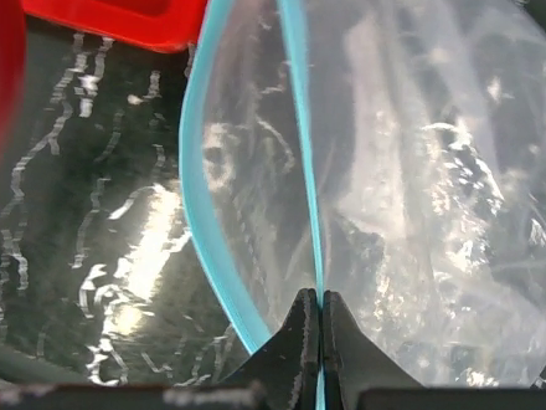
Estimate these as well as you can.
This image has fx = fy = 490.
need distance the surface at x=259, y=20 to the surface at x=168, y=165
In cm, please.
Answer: 10.9 cm
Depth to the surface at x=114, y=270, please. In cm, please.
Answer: Roughly 33.9 cm.
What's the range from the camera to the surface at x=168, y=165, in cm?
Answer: I'd say 32.6 cm.
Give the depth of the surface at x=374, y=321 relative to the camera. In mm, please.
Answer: That's 315 mm.
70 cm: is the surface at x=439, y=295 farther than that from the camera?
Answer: No.
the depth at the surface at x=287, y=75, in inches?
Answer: Roughly 12.2 in from the viewpoint.
